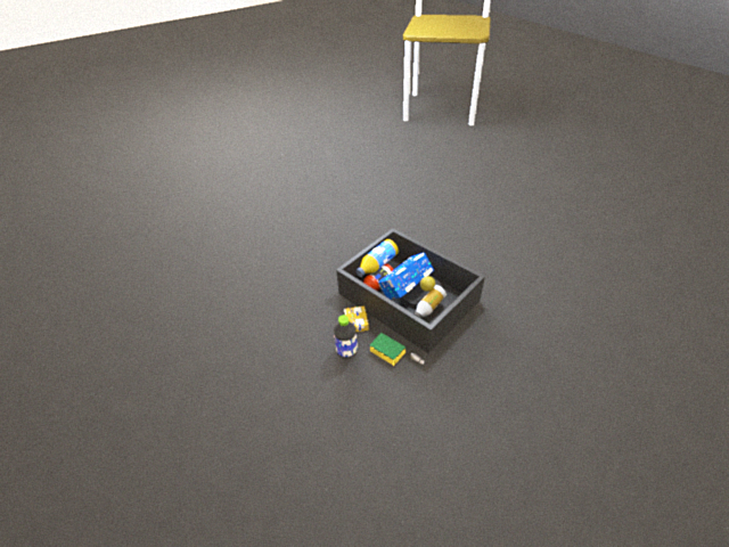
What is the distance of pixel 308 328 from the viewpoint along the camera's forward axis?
147.2cm

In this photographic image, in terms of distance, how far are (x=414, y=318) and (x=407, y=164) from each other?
1.130 meters

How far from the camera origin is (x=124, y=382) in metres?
1.345

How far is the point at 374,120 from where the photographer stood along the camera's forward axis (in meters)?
2.612

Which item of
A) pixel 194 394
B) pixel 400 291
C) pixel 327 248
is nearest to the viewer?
pixel 194 394

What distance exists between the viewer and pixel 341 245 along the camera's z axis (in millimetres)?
1781

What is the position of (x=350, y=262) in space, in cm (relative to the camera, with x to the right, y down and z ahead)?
(-5.0, -3.8, 152.5)

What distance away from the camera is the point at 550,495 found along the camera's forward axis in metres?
1.067

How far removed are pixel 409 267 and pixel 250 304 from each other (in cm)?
58.0

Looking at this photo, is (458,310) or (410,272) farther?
(410,272)

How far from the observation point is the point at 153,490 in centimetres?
110.9

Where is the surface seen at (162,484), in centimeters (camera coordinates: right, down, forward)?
(-51.6, 53.9, 111.8)

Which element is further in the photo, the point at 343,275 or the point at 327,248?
the point at 327,248

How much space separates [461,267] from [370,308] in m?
0.339

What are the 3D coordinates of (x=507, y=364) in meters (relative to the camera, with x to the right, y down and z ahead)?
(0.438, 0.277, 1.343)

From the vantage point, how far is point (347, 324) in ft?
4.268

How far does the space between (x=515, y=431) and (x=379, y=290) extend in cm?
64.7

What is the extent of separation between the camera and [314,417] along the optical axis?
1.237 metres

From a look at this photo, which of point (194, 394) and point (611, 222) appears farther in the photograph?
point (611, 222)

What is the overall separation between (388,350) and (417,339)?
0.323ft

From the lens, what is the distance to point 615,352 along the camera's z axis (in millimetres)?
1358

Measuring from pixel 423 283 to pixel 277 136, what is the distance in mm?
1496

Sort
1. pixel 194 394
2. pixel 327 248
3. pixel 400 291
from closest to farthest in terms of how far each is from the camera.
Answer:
pixel 194 394 < pixel 400 291 < pixel 327 248
